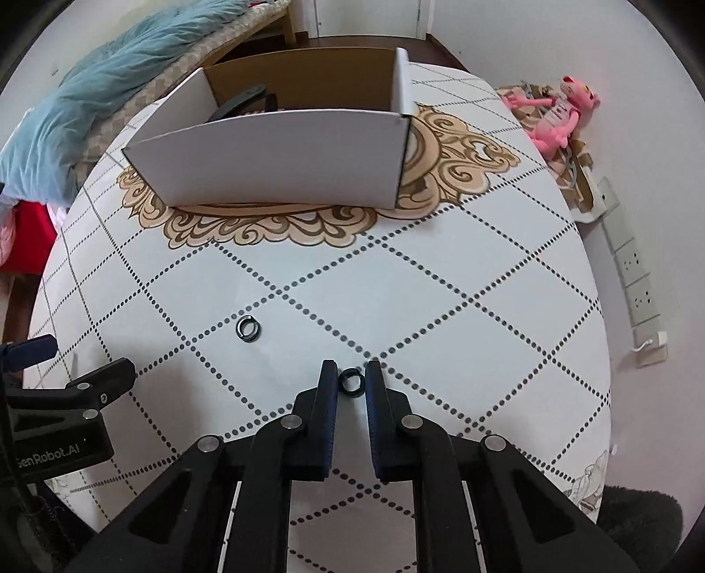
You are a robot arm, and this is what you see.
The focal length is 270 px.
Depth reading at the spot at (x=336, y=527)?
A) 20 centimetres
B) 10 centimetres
B)
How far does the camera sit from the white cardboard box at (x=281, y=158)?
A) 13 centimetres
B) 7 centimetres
A)
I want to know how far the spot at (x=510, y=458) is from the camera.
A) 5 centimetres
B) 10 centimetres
A)
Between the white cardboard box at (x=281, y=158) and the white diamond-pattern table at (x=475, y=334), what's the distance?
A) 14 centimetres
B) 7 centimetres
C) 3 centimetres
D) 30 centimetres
A)
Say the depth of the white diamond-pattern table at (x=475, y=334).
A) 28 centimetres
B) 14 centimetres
B)
